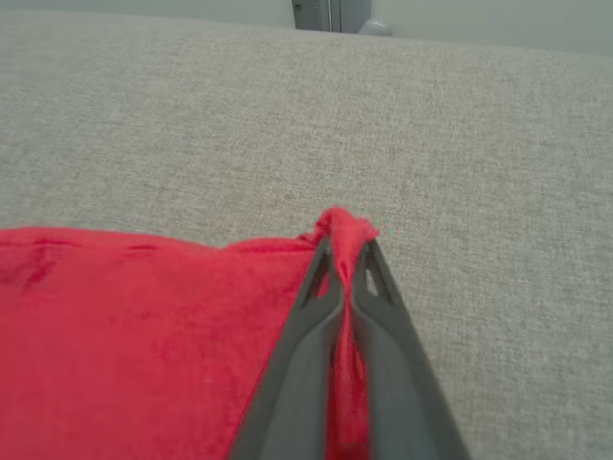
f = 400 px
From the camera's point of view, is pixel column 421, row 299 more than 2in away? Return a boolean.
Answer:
true
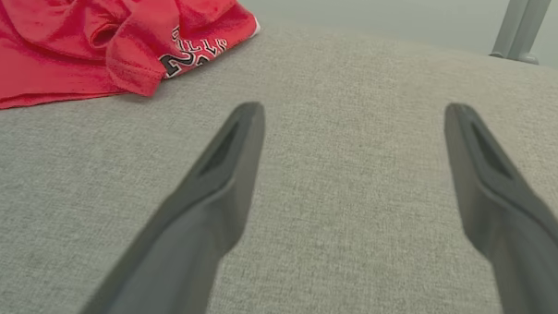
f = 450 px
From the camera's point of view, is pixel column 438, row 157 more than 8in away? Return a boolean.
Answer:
true
